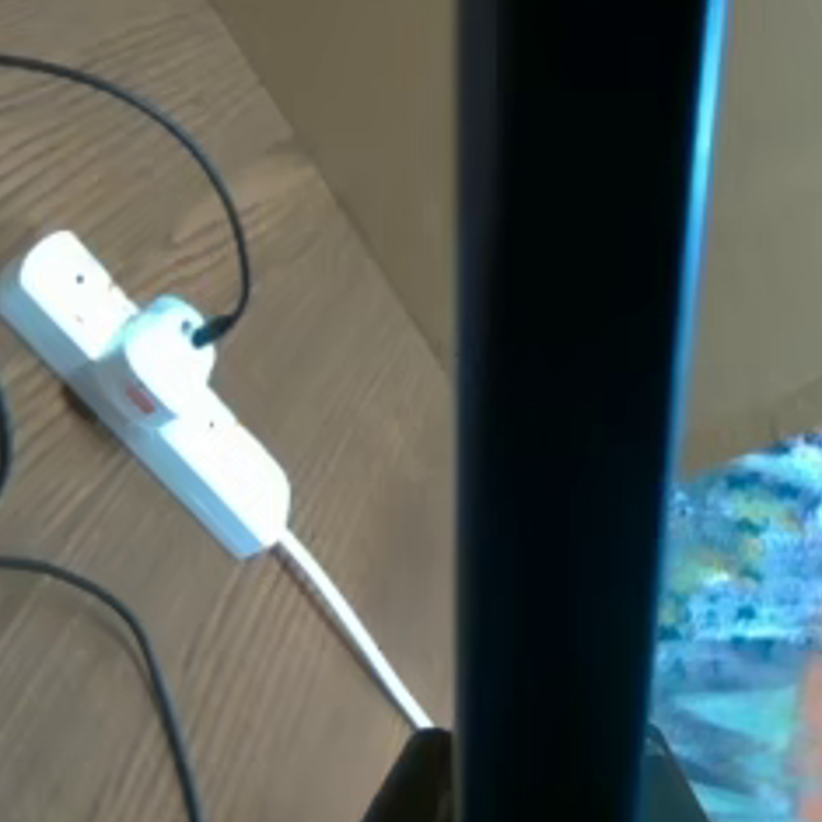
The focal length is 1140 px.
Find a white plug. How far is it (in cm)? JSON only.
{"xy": [120, 351], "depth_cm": 55.7}
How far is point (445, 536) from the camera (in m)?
0.892
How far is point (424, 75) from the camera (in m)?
0.917
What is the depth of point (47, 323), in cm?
55.9
